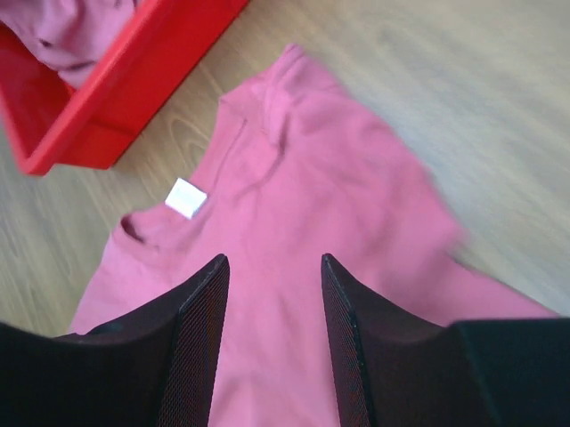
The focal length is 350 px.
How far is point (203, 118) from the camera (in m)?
0.308
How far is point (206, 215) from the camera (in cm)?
29.2
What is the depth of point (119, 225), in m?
0.330
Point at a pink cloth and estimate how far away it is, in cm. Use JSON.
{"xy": [305, 177], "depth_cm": 25.4}
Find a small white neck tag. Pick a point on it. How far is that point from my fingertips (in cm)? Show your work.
Where the fingertips would meet: at (273, 261), depth: about 14.9 cm
Small white neck tag: at (184, 199), depth: about 30.3 cm
Forward = object depth - fingertip depth = 30.3 - 14.9 = 15.4 cm
Right of the fingertips: about -8.3 cm
Down from the fingertips: about -3.3 cm
Distance = sqrt(forward^2 + right^2 + down^2) = sqrt(15.4^2 + (-8.3)^2 + (-3.3)^2) = 17.8 cm
